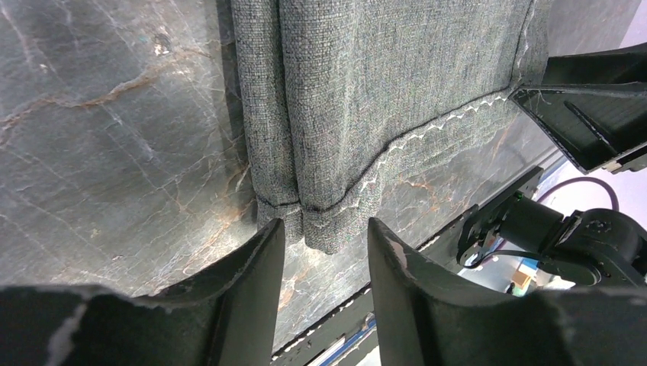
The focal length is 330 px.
How much greater is the camera distance to the spot at pixel <72, 249> than to the spot at pixel <243, 271>, in cm? Digits only.
Answer:
3.0
Please tell me the depth of the spot at pixel <142, 188> as seen from the camera. [cm] Digits only.
Answer:
12.3
Say which is nearer to the lens: the spot at pixel <327, 114> or the spot at pixel <40, 36>.
Answer:
spot at pixel <40, 36>
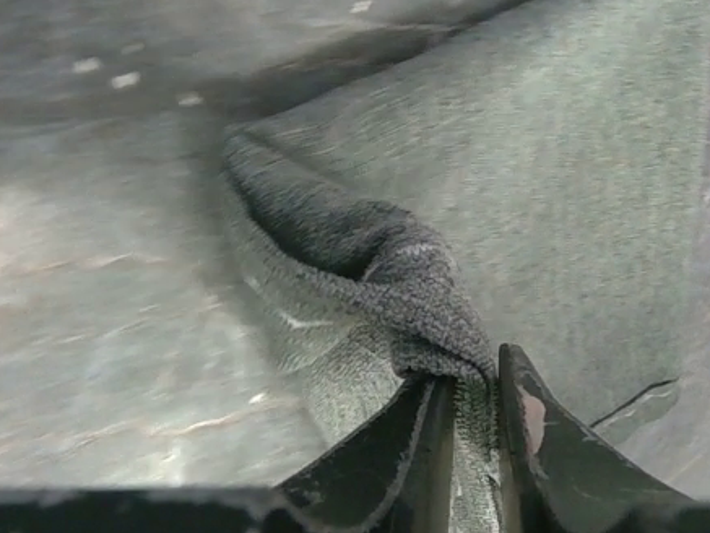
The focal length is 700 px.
How much greater is the camera distance to the spot at pixel <436, 134> than to the spot at pixel <327, 233>, in cm? Digits only.
Answer:
3.1
Please tell me the depth of the spot at pixel <462, 329> as seen from the camera. [cm] Digits only.
Answer:
13.8
Say which is nearer to the lens: the spot at pixel <554, 366> or the spot at pixel <273, 446>.
Answer:
spot at pixel <273, 446>
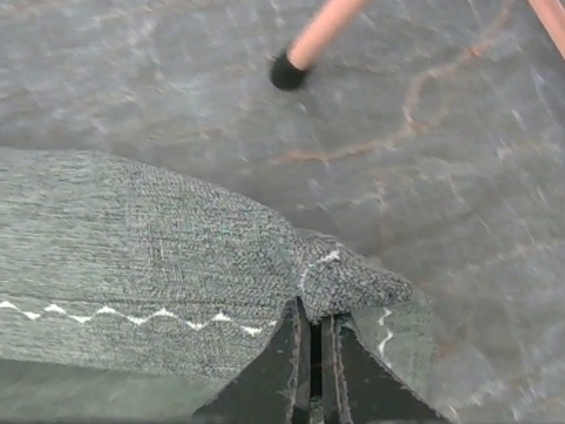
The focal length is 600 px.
Please tell me the depth of the spot at pixel <501, 142> as seen from the camera. [cm] Digits only.
Answer:
31.3
Say which is nearer to the lens: the spot at pixel <50, 325> or the spot at pixel <39, 32>.
Answer:
spot at pixel <50, 325>
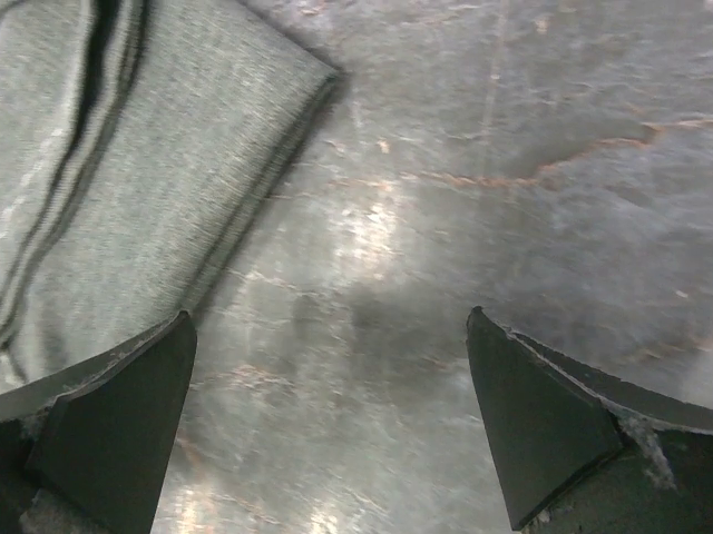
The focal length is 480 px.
Please tell me the depth of the spot at pixel <21, 38> as seen from the camera. [cm] Digits only.
Answer:
21.2
Say which is nearer to the lens: the spot at pixel <137, 243> or the spot at pixel <451, 396>.
Answer:
spot at pixel <451, 396>
